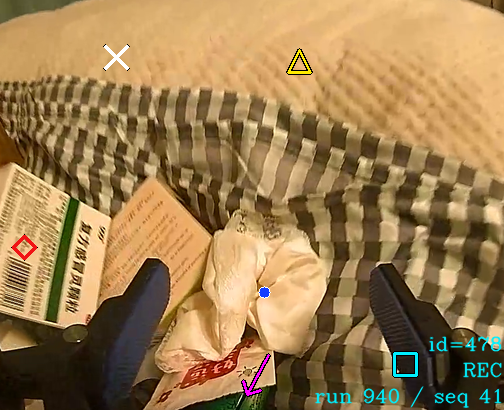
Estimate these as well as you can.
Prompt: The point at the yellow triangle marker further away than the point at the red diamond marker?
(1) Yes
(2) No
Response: 1

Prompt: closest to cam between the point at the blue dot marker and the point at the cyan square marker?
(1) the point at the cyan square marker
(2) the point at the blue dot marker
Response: 1

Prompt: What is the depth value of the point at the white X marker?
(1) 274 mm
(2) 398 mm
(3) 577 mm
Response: 1

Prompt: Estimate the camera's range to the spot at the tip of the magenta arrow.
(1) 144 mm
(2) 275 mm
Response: 1

